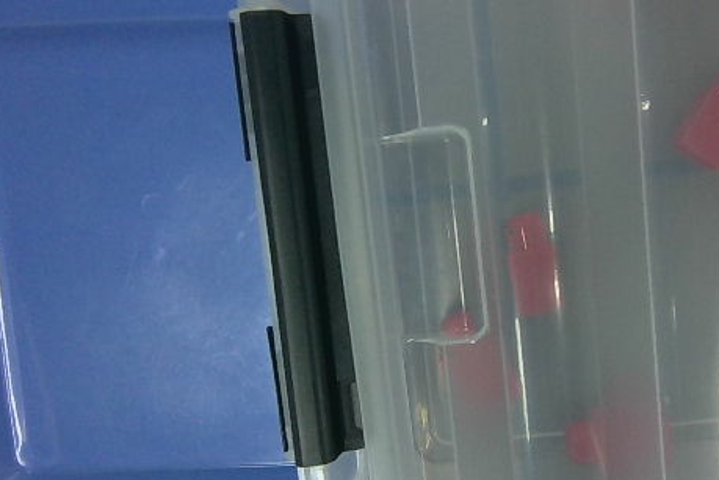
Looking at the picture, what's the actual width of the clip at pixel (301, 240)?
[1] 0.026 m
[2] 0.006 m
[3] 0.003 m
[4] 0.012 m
[1]
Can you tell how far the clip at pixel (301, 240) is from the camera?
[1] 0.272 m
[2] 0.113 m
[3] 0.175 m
[1]
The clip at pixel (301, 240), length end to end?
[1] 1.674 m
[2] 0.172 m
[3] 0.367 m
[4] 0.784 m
[2]
